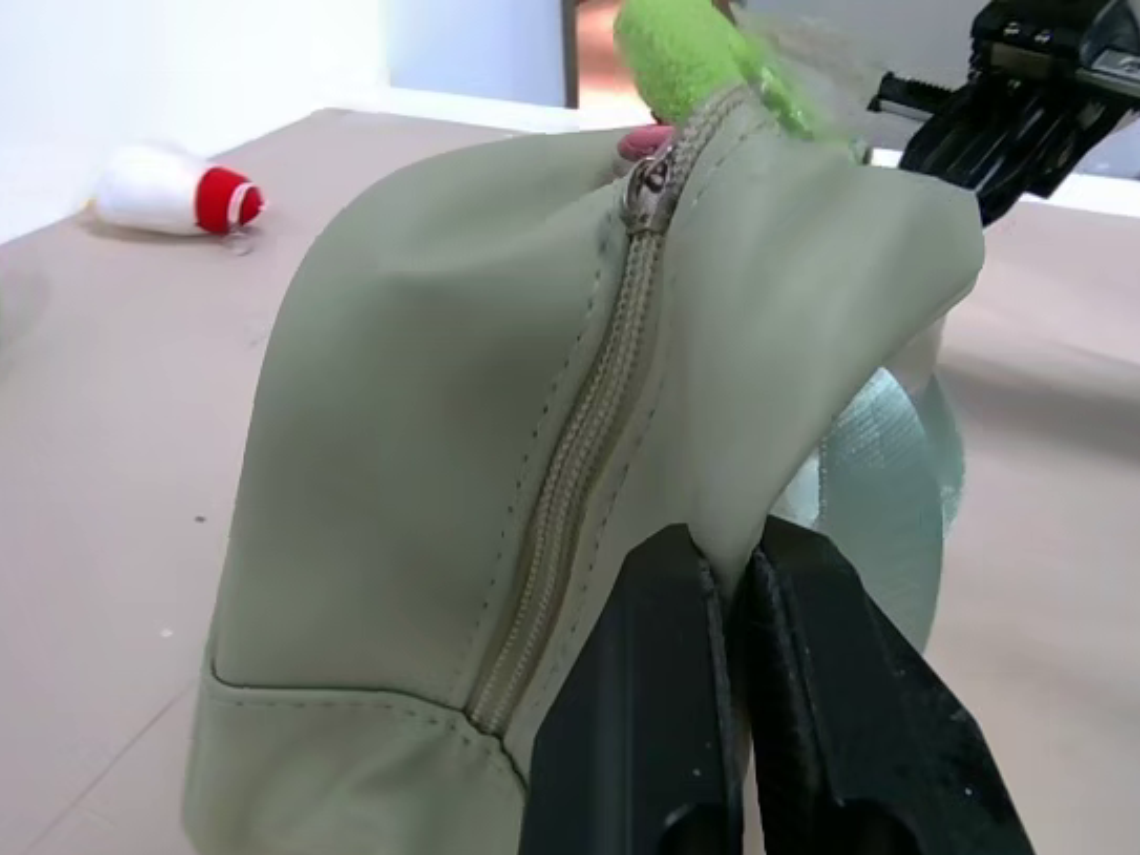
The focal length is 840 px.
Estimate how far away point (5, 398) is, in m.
0.408
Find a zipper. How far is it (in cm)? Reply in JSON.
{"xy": [607, 398], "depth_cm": 10.7}
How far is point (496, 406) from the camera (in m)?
0.111
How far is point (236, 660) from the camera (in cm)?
13.5
